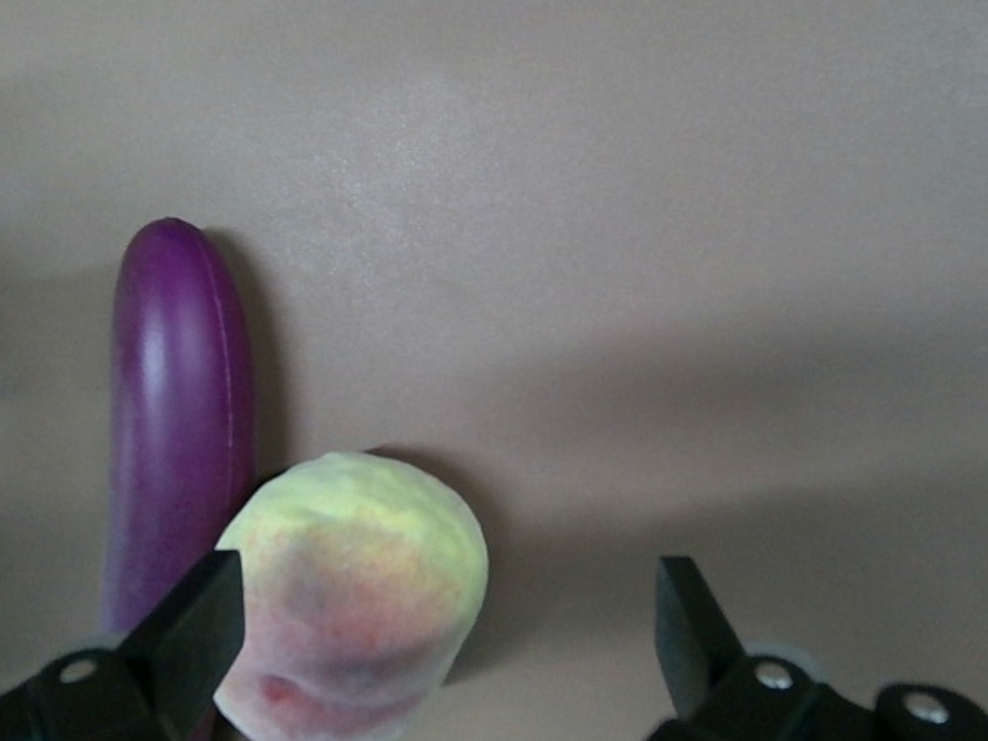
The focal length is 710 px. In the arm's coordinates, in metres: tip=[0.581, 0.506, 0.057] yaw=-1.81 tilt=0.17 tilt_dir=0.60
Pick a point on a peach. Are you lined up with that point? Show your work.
Peach: pixel (365, 565)
Where the gripper would land: (469, 542)
Error right in the image ≈ -0.021 m
Error up in the image ≈ 0.001 m
Image right, in the arm's axes = (cos(yaw), sin(yaw)) = (cos(-1.81), sin(-1.81)) = (-0.237, -0.972)
Image up, in the arm's axes = (-sin(yaw), cos(yaw)) = (0.972, -0.237)
Move = error right * image right + error up * image up = -0.021 * (-0.237, -0.972) + 0.001 * (0.972, -0.237) = (0.006, 0.020) m
Target = tip + move = (0.581, 0.506) + (0.006, 0.020) = (0.587, 0.526) m
Distance to move = sqrt(0.006^2 + 0.020^2) = 0.021 m
Lined up (within 0.02 m)? 0.021 >= 0.02, so no
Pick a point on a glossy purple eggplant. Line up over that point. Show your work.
Glossy purple eggplant: pixel (184, 400)
Where the gripper would land: (469, 542)
Error right in the image ≈ -0.082 m
Error up in the image ≈ 0.037 m
Image right, in the arm's axes = (cos(yaw), sin(yaw)) = (cos(-1.81), sin(-1.81)) = (-0.237, -0.972)
Image up, in the arm's axes = (-sin(yaw), cos(yaw)) = (0.972, -0.237)
Move = error right * image right + error up * image up = -0.082 * (-0.237, -0.972) + 0.037 * (0.972, -0.237) = (0.055, 0.071) m
Target = tip + move = (0.581, 0.506) + (0.055, 0.071) = (0.636, 0.577) m
Distance to move = sqrt(0.055^2 + 0.071^2) = 0.090 m
Lined up already (within 0.02 m)? 0.090 >= 0.02, so no
